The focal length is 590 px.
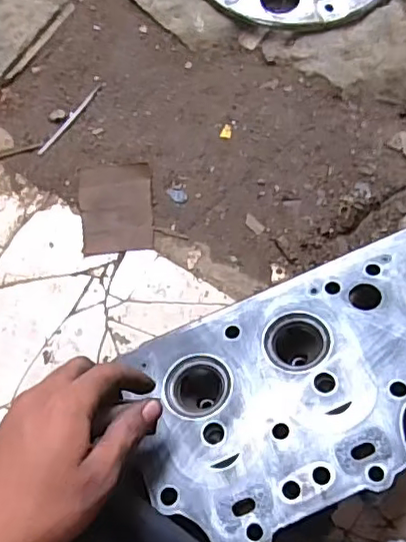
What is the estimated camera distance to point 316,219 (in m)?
0.614

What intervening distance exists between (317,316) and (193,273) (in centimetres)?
17.9

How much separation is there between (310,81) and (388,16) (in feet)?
0.404

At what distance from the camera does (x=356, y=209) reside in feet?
2.011

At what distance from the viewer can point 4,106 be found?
2.198 feet

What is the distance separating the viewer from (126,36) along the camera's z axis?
0.696m

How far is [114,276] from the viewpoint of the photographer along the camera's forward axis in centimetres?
60.3

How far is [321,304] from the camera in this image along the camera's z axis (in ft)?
1.506

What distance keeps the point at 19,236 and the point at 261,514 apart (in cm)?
38.8

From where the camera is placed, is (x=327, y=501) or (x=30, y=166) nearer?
(x=327, y=501)

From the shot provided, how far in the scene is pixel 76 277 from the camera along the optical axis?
23.69 inches

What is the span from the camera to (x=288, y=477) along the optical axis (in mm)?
389

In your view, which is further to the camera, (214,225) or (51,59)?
(51,59)

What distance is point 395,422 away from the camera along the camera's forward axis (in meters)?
0.395

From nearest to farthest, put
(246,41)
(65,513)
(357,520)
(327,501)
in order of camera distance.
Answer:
1. (65,513)
2. (327,501)
3. (357,520)
4. (246,41)

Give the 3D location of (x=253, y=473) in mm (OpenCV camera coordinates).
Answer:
(34, 136, 395)

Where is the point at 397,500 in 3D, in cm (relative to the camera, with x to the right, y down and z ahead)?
(17.6, 20.7, 52.4)

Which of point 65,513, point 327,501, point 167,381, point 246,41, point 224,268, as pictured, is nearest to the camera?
point 65,513

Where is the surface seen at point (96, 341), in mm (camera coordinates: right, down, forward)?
(-104, 69, 579)

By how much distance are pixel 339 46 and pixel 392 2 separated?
91 millimetres

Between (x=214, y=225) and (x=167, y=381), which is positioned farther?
(x=214, y=225)

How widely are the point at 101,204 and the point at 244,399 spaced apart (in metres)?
0.291

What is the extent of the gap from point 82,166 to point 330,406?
0.384m
